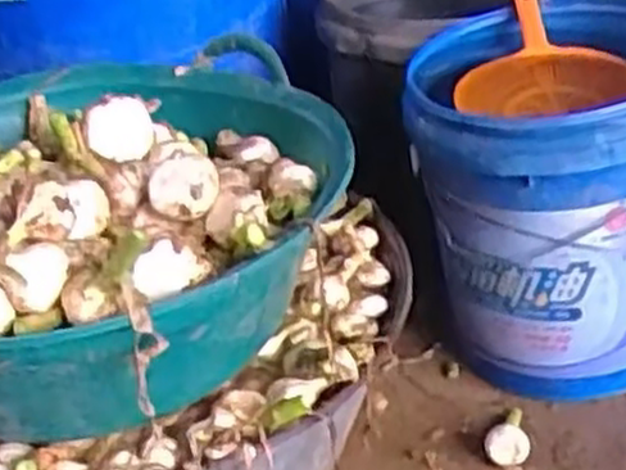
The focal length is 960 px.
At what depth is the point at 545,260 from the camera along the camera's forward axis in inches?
41.58

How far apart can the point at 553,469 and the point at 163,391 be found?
486mm

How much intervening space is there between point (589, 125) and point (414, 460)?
0.429 m

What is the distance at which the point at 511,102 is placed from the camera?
107.3 cm

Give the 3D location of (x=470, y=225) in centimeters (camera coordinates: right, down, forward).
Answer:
(17.3, -1.1, 107.3)

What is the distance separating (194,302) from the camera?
74.0cm

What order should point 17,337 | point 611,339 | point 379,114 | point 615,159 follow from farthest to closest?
point 379,114
point 611,339
point 615,159
point 17,337

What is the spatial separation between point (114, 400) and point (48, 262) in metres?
0.145

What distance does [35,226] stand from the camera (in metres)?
0.735

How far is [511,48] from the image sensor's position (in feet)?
3.946

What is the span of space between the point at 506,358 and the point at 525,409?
6.3 centimetres

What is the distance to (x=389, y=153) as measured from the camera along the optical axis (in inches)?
56.87

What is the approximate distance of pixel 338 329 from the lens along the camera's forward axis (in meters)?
0.976

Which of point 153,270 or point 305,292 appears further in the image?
point 305,292

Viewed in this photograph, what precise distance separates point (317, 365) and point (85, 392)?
214 mm

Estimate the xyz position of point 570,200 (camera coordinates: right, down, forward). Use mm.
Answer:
(264, -35, 1006)

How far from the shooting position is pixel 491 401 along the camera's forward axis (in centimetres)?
119.7

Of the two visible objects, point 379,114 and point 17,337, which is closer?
point 17,337

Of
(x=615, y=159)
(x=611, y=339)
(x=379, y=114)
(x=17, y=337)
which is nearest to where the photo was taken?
(x=17, y=337)

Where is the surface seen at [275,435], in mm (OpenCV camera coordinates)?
(-33, 176, 843)

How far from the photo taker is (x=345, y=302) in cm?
104.0

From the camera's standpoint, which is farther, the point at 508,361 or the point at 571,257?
the point at 508,361

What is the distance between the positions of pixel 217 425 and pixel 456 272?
0.397 meters
